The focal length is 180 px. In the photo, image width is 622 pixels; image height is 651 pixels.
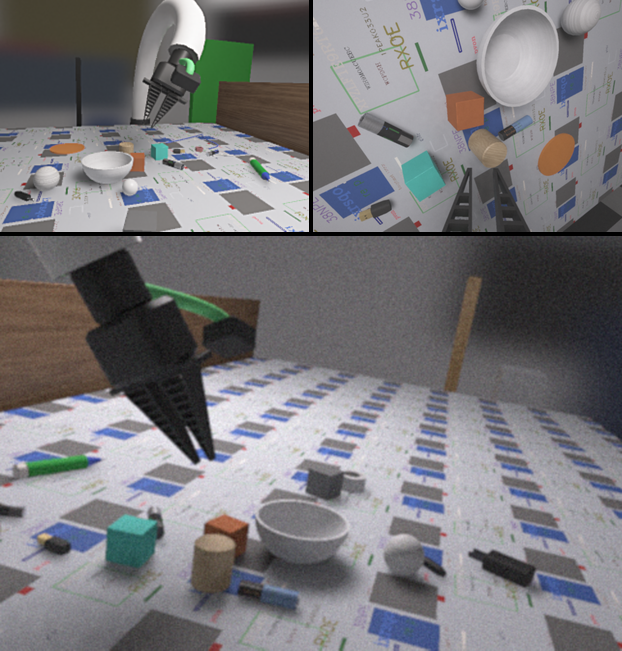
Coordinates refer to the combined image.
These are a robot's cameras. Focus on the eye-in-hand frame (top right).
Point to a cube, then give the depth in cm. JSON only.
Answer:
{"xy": [465, 110], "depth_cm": 17.7}

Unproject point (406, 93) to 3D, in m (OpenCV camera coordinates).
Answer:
(-0.060, -0.022, 0.177)

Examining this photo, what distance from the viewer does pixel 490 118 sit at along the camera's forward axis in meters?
0.23

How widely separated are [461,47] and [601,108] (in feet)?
1.01

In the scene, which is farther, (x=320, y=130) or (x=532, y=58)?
(x=532, y=58)

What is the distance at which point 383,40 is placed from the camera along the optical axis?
0.15 metres

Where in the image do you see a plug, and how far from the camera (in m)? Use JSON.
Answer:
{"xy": [375, 210], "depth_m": 0.197}

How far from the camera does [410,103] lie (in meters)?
0.18

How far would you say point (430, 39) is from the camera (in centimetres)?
16.9

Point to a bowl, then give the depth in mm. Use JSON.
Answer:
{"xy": [518, 55], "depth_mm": 213}

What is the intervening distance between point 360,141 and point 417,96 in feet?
0.23

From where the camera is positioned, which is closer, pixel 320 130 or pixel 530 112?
pixel 320 130

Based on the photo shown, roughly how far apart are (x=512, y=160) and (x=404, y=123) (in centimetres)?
17.6

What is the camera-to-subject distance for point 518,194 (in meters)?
0.32

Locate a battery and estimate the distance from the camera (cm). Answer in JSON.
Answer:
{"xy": [385, 130], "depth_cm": 16.7}

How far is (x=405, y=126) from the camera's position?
0.19m

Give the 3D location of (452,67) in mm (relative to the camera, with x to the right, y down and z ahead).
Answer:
(-16, -50, 188)

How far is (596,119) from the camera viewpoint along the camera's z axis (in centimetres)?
34.6

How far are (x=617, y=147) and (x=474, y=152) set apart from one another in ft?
1.36

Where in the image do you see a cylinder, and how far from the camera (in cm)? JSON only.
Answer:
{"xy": [487, 148], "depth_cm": 19.8}

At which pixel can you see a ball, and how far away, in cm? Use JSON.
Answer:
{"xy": [580, 16], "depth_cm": 19.6}

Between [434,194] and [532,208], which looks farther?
[532,208]

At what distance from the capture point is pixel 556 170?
1.126 feet
